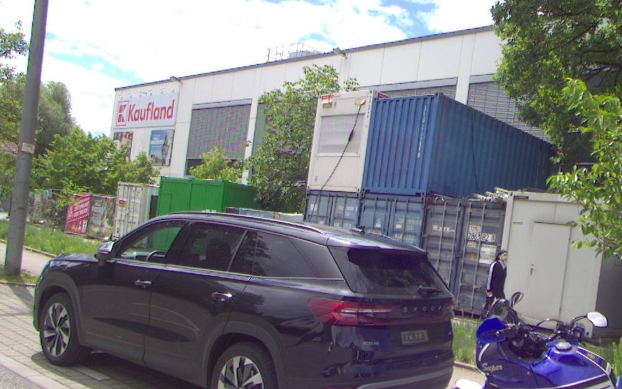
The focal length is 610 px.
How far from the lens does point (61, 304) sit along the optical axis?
6.51 meters

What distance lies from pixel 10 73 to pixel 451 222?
1019 cm

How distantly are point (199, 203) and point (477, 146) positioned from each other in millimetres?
11586

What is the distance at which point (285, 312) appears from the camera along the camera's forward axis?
183 inches

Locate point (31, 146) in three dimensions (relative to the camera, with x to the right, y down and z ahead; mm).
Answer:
(-5354, -845, 13176)

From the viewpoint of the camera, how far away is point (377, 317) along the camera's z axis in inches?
171

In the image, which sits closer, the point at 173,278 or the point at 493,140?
the point at 173,278

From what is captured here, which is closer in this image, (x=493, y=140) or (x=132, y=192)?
(x=493, y=140)

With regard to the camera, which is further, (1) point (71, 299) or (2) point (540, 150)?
(2) point (540, 150)

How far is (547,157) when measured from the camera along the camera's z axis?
19022mm

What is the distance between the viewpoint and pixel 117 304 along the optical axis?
18.9 feet

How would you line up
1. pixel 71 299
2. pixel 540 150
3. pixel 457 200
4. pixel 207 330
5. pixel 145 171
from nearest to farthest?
pixel 207 330 < pixel 71 299 < pixel 457 200 < pixel 540 150 < pixel 145 171

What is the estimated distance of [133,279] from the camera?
573 centimetres

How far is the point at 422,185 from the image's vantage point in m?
15.7

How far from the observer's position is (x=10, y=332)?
815 cm

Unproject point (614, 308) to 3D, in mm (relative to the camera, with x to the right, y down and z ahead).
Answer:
(6414, 2278, 12045)

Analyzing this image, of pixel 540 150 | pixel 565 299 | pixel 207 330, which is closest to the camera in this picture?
pixel 207 330

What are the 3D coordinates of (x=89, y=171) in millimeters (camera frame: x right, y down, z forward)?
(-13662, -1233, 41768)

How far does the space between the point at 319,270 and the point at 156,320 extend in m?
1.71

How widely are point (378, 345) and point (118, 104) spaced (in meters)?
53.8

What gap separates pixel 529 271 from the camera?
42.0 feet

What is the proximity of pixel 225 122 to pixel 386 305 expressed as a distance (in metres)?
38.2

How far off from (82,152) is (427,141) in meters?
31.7
